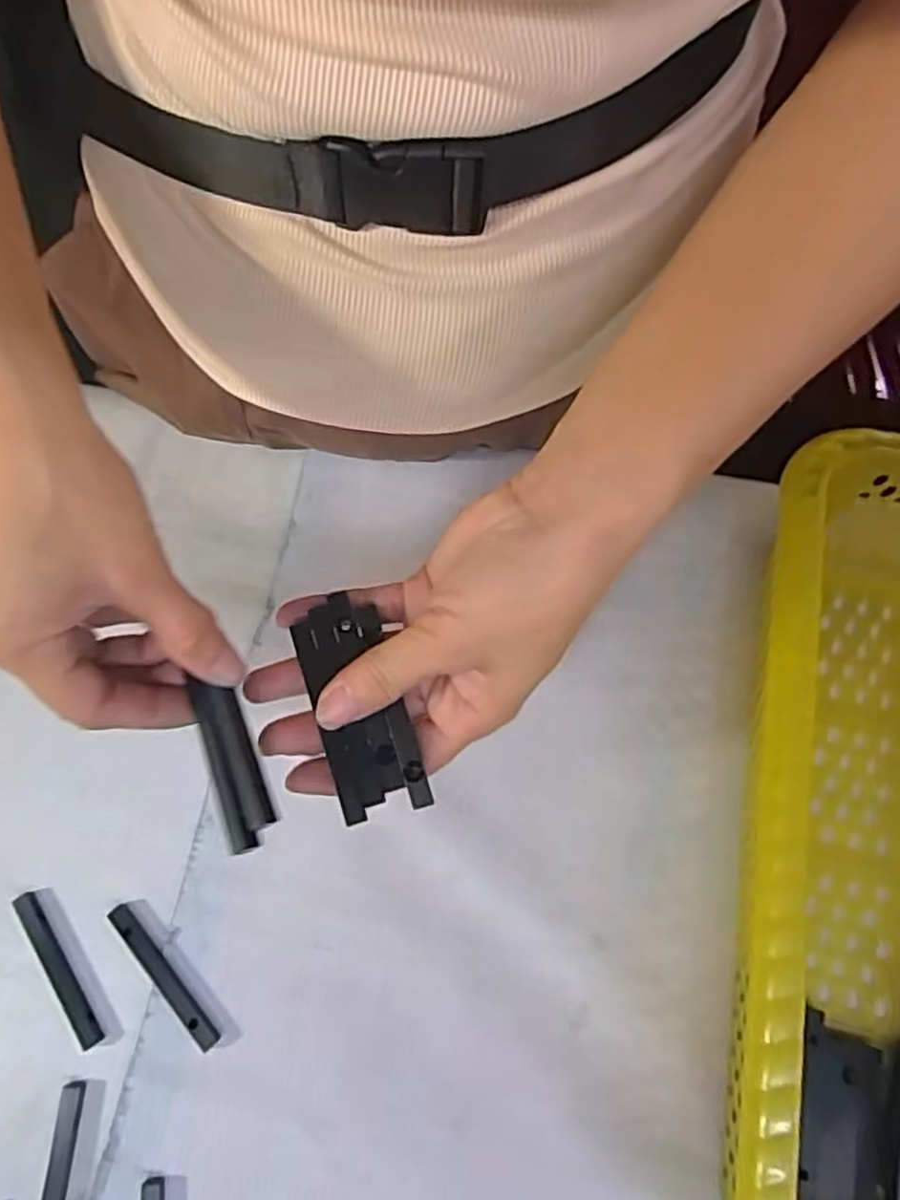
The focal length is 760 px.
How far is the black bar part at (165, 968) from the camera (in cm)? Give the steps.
Endpoints: (116, 905), (214, 1046)
Physical size: about 7.9 cm
Apparent size = sqrt((214 - 116)^2 + (1046 - 905)^2) = 172 px
Depth = focal length * physical size / apparent size = 760 * 7.9 / 172 = 34.9 cm
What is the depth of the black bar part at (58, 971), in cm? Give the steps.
Endpoints: (23, 894), (95, 1046)
Physical size: about 7.8 cm
Apparent size = sqrt((95 - 23)^2 + (1046 - 894)^2) = 168 px
Depth = focal length * physical size / apparent size = 760 * 7.8 / 168 = 35.3 cm
